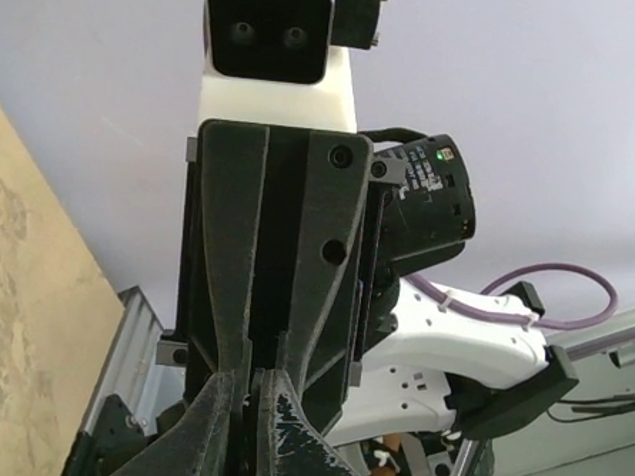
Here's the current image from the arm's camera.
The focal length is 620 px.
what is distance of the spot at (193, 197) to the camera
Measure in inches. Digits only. 9
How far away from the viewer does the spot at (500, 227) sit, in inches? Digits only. 32
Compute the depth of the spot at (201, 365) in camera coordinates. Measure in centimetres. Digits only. 22
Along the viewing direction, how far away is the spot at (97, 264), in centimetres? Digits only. 74
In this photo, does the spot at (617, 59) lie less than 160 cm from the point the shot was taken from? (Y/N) Y
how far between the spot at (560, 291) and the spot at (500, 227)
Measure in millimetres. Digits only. 142
